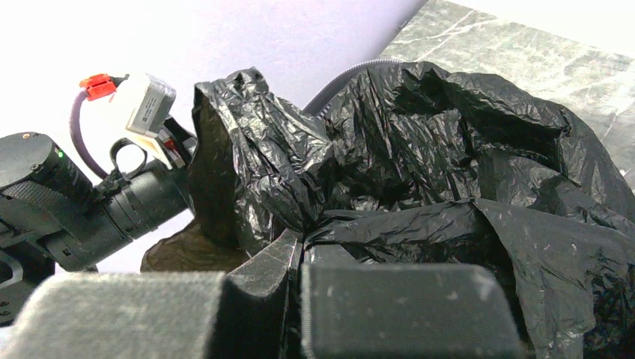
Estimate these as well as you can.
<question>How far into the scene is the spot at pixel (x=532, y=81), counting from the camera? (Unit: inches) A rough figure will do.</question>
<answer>About 22 in</answer>
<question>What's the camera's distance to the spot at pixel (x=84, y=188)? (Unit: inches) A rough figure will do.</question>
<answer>About 10 in</answer>
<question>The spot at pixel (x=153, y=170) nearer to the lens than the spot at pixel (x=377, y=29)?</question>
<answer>Yes</answer>
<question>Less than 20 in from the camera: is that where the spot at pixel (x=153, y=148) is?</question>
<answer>Yes</answer>
